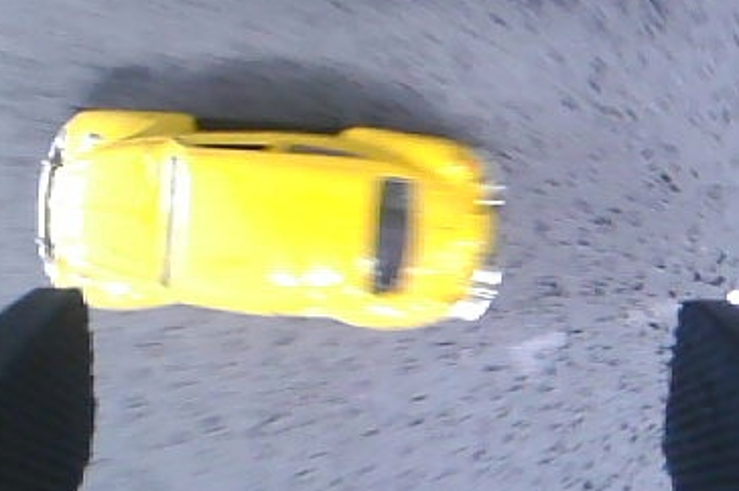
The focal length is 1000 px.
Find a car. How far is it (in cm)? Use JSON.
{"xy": [362, 228], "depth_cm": 21.6}
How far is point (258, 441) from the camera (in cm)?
25.7
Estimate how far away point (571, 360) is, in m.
0.250
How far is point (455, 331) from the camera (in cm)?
25.2
